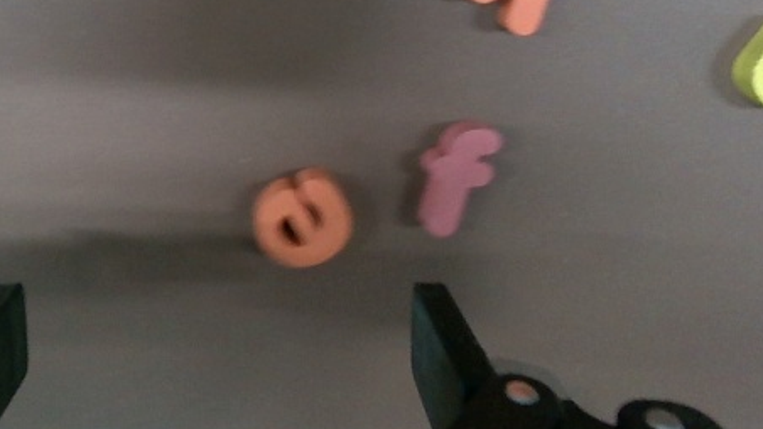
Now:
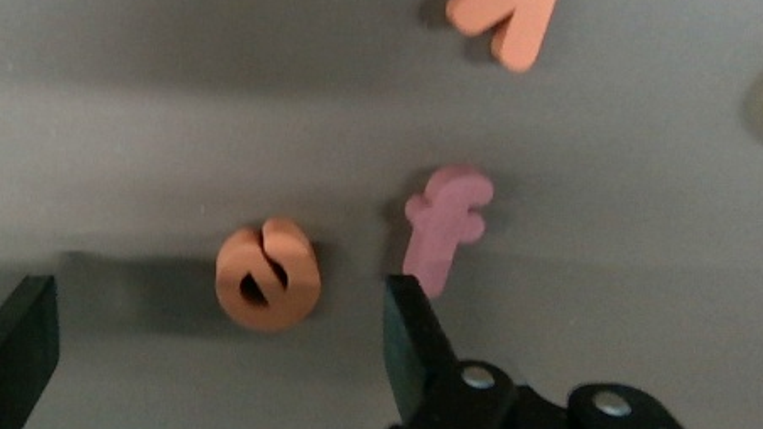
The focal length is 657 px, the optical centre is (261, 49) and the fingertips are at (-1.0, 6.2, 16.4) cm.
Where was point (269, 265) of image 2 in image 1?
[303, 210]
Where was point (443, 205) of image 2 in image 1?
[456, 155]
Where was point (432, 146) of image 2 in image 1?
[447, 103]
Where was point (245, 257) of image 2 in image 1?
[280, 203]
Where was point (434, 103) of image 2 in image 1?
[449, 66]
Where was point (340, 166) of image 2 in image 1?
[365, 121]
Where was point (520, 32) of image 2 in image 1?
[524, 4]
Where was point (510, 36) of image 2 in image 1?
[515, 7]
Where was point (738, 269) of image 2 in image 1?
[710, 217]
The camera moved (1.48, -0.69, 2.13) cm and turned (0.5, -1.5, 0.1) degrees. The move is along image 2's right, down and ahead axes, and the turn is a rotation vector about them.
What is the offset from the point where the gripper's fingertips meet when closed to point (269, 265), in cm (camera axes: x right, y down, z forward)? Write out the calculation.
Same point in image 1: (303, 210)
Lens distortion: small
Without the rotation = (303, 210) rotated by (-0.5, 1.5, -0.1) degrees = (321, 216)
Shift in x = 321 - 269 = 52 px
Pixels from centre = 321 - 261 = 60 px
Depth = (focal length * move right - pixels from centre * move ahead) / shift = (657 * 1.48 - 60 * 2.13) / 52 = (972.36 - 127.8) / 52 = 844.56 / 52 = 16.2 cm
Right of the camera = (x - centre x) * depth / focal length = (269 - 261) * 16.2 / 657 = 0.2 cm
Down from the camera = (y - centre y) * depth / focal length = (265 - 49) * 16.2 / 657 = 5.3 cm
Offset = (right, down, depth) - fingertips = (0.2, 5.3, 16.2) - (-1.0, 6.2, 16.4) = (1.2, -0.9, -0.2) cm
Between the fingers? yes
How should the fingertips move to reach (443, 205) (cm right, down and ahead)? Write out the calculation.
Same point in image 1: (456, 155)
Lens distortion: small
Without the rotation = (456, 155) rotated by (-0.5, 1.5, -0.1) degrees = (475, 161)
Shift in y = 161 - 205 = -44 px
Pixels from centre = 161 - 49 = 112 px
Depth = (focal length * move down - pixels from centre * move ahead) / shift = (657 * (-0.69) - 112 * 2.13) / (-44) = (-453.33 - 238.56) / (-44) = -691.89 / (-44) = 15.7 cm
Right of the camera = (x - centre x) * depth / focal length = (443 - 261) * 15.7 / 657 = 4.3 cm
Down from the camera = (y - centre y) * depth / focal length = (205 - 49) * 15.7 / 657 = 3.7 cm
Offset = (right, down, depth) - fingertips = (4.3, 3.7, 15.7) - (-1.0, 6.2, 16.4) = (5.3, -2.5, -0.7) cm
Between the fingers? no
